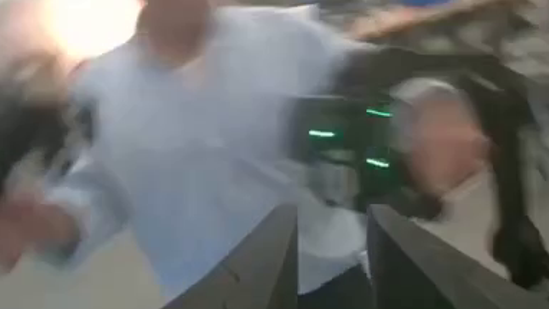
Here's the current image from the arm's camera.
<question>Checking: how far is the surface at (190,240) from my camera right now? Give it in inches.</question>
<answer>23.2 inches</answer>
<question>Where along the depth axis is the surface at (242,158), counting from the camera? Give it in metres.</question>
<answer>0.564 metres</answer>
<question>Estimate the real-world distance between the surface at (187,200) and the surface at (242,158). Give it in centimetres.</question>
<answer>8.5 centimetres</answer>
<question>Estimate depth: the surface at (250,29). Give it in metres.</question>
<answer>0.553 metres</answer>
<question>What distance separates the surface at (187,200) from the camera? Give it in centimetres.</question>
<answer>57.8 centimetres</answer>
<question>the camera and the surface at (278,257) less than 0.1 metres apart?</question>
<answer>yes</answer>
